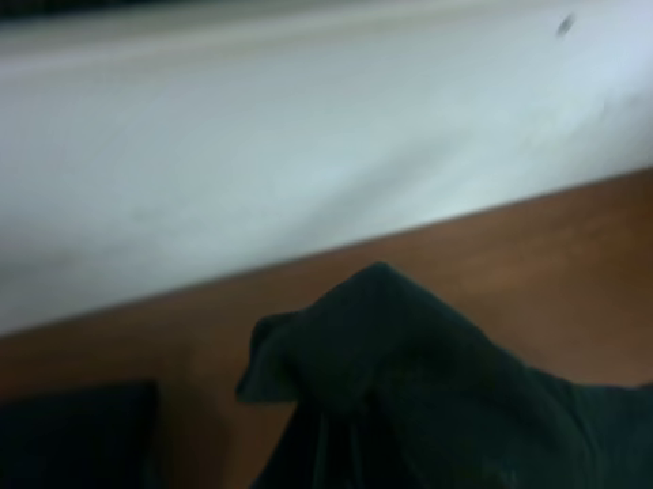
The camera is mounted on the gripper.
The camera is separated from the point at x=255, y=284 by 69 cm.
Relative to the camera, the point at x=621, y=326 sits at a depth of 64 cm.
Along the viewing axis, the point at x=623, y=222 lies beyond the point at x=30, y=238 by 22 cm.
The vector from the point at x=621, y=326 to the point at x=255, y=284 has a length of 56 cm.
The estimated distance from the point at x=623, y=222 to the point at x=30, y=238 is 90 cm.
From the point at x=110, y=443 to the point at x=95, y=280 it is 23 cm.
